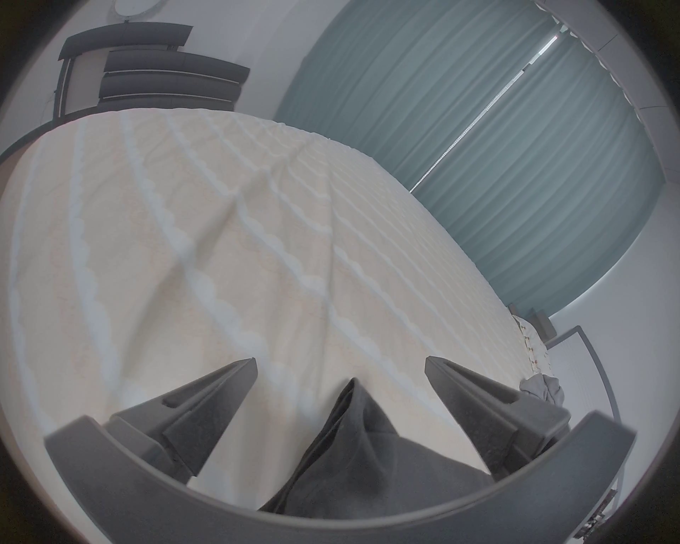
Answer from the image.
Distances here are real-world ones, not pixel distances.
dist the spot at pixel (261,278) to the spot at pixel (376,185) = 57.4 cm
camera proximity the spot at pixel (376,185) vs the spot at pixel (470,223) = the spot at pixel (376,185)
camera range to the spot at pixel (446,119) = 95.1 cm
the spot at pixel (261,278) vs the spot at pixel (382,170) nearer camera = the spot at pixel (261,278)
